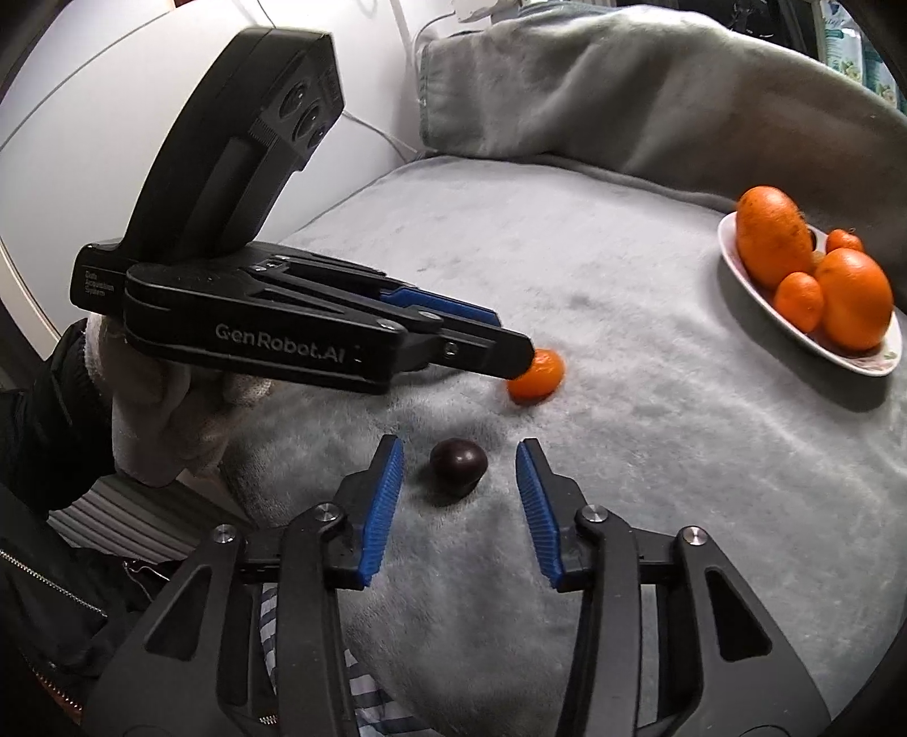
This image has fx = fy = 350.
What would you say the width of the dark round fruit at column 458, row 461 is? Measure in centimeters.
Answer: For the dark round fruit at column 458, row 461, the width is 2.2 centimetres.
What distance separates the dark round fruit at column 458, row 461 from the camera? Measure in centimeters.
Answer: The camera is separated from the dark round fruit at column 458, row 461 by 13.2 centimetres.
